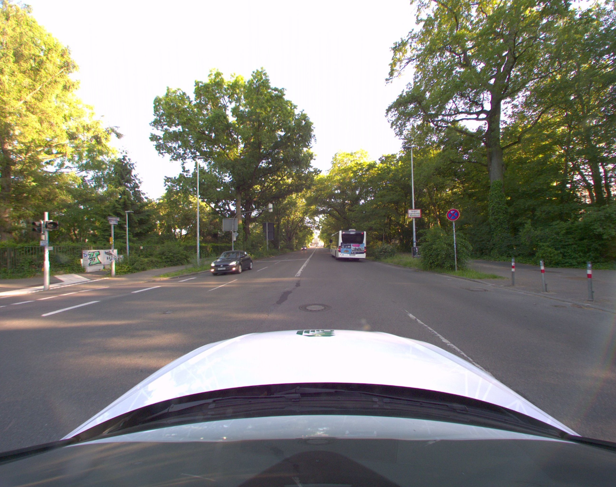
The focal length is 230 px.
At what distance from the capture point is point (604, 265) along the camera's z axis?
36.4ft

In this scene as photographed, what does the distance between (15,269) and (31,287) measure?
456cm

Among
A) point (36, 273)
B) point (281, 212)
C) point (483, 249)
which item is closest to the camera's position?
point (36, 273)

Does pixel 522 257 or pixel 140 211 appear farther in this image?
pixel 140 211

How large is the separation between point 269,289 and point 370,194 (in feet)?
86.5

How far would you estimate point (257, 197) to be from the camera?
31571mm

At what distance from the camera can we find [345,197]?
125ft

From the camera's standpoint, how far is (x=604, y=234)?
10.7 meters

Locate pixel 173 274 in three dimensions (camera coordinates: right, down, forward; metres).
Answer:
(-9.06, 2.05, 15.03)

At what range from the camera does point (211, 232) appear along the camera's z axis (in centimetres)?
4844

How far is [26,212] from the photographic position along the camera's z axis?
1581cm

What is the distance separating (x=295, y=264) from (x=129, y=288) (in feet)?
35.0

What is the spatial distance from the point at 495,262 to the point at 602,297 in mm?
10004

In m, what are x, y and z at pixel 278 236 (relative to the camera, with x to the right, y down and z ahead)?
(-7.20, -1.15, 49.77)

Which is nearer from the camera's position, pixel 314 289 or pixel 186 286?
pixel 314 289

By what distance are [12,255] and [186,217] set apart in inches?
1396

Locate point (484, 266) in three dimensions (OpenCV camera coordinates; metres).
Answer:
(10.01, 1.41, 13.40)

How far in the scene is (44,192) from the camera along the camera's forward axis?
53.4ft

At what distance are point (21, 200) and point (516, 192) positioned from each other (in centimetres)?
3561

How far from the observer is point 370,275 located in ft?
37.0

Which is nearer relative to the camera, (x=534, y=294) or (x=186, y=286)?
(x=534, y=294)

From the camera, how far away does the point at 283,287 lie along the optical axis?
8.49 m

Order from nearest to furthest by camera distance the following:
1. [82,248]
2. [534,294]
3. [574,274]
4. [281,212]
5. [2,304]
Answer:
[534,294] < [2,304] < [574,274] < [82,248] < [281,212]
